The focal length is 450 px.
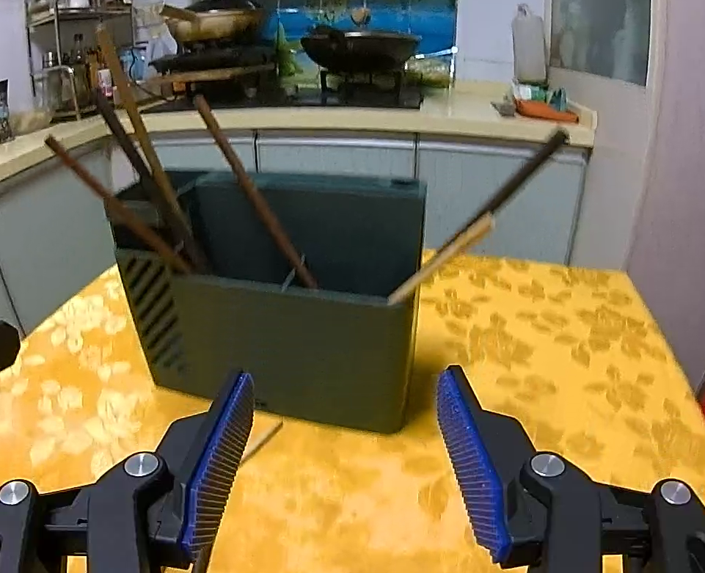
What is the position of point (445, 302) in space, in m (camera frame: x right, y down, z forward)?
(0.097, 0.017, 0.466)

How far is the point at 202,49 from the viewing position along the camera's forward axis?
1.088 metres

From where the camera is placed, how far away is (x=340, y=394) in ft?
0.984

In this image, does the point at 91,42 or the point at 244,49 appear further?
the point at 91,42

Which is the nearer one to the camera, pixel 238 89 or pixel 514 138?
pixel 514 138

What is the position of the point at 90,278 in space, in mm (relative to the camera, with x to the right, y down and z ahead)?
(-698, -16, 1062)

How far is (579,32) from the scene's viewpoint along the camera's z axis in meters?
0.917

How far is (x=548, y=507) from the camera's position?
69 mm

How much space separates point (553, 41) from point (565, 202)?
0.619m

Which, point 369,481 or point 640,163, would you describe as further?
point 640,163

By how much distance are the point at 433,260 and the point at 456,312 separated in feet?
0.756

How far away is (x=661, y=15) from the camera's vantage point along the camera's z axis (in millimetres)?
482

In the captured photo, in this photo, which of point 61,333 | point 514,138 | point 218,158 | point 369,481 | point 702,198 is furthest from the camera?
point 218,158

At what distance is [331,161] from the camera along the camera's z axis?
3.217 feet

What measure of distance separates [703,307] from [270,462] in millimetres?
861

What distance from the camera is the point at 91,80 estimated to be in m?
1.197

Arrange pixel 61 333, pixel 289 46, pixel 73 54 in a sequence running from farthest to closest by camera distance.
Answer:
pixel 289 46 → pixel 73 54 → pixel 61 333

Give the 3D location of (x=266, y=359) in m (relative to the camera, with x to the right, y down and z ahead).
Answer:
(-0.058, 0.050, 0.299)

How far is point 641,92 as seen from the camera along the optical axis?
59.8 centimetres

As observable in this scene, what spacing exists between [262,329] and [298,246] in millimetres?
60

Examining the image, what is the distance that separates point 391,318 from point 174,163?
0.972m

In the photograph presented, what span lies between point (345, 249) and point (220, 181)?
9.9 cm

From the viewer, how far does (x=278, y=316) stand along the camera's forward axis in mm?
277
